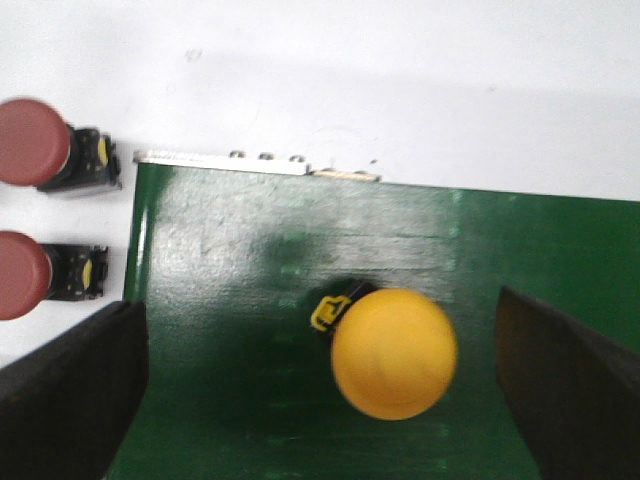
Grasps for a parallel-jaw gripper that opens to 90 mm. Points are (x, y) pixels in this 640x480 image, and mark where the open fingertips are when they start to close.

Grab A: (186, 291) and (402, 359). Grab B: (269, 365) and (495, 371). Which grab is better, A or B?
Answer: B

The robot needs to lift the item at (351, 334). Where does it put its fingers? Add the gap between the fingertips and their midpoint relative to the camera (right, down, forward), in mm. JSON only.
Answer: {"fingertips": [[319, 402], [445, 281]], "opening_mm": 67, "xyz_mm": [24, 48, 190]}

